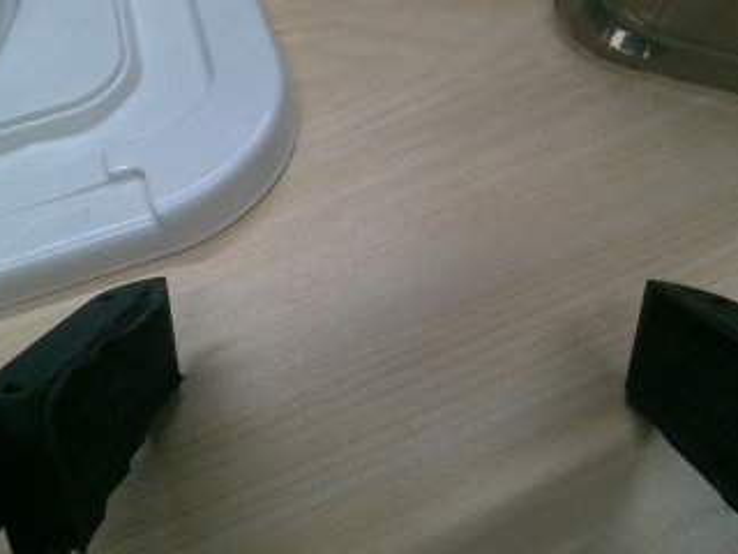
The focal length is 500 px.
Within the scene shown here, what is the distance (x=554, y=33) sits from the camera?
147 millimetres

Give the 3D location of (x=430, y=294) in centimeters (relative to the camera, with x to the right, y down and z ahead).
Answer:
(1.3, 0.4, 11.0)

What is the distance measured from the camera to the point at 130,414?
0.074 metres

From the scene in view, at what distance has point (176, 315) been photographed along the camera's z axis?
10.7 cm

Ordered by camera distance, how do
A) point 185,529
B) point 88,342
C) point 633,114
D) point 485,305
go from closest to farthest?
point 88,342, point 185,529, point 485,305, point 633,114

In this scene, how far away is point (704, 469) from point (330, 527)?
6.1 centimetres

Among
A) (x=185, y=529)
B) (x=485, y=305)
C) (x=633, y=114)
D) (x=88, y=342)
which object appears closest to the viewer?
(x=88, y=342)

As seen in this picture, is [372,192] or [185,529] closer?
[185,529]

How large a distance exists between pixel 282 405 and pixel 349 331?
20 millimetres

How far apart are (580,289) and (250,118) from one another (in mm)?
84

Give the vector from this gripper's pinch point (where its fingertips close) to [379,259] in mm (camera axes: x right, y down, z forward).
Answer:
(-5, -11, 0)

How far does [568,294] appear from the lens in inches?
4.36

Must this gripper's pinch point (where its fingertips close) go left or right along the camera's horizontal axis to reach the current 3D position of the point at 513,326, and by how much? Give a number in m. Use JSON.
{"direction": "right", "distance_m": 0.024}

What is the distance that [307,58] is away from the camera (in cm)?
14.1

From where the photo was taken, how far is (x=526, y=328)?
0.351ft

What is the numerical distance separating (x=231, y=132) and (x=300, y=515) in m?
0.082

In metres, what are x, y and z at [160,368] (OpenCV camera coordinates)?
(-0.035, 0.015, 0.082)

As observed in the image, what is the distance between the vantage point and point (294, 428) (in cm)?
9.7

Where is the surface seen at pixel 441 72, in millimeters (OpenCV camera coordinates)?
(20, -57, 139)

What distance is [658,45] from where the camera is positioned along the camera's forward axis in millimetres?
138

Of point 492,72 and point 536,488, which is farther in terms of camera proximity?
point 492,72

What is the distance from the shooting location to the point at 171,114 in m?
0.119

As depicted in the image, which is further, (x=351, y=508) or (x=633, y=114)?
(x=633, y=114)

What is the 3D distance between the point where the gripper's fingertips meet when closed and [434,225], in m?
0.022

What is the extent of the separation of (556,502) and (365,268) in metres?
0.059

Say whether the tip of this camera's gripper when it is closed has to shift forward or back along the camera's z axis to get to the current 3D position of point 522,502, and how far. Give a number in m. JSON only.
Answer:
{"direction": "back", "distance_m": 0.021}

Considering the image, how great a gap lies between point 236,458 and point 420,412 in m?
0.037
